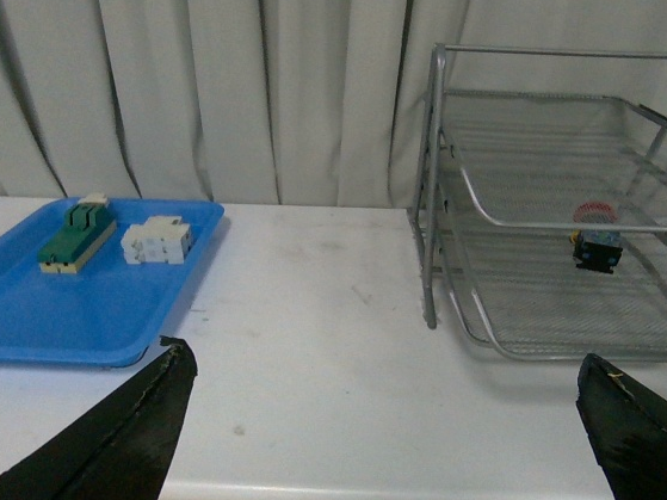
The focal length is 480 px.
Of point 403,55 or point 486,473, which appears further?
point 403,55

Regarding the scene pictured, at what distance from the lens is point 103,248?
2.061 ft

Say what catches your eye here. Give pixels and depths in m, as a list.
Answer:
- pale grey-white pleated curtain (193,75): 0.633 m

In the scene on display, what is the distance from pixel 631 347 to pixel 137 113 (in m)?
0.67

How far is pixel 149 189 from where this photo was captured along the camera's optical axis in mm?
739

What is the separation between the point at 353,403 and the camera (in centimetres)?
41.8

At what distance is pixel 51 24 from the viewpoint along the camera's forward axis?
0.60 meters

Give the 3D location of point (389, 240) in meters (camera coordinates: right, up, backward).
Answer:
(0.078, 0.013, -0.662)

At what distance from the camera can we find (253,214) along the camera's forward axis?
72.2cm

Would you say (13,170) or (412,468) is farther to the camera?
(13,170)

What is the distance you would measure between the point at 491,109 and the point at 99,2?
51.7 cm

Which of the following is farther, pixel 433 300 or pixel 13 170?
pixel 13 170

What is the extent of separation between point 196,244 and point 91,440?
0.55m

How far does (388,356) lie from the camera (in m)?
0.47

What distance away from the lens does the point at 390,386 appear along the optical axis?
0.44 m

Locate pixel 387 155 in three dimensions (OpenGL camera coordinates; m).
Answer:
(0.077, 0.136, -0.688)

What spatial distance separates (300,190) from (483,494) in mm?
497

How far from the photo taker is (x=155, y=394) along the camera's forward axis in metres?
0.08
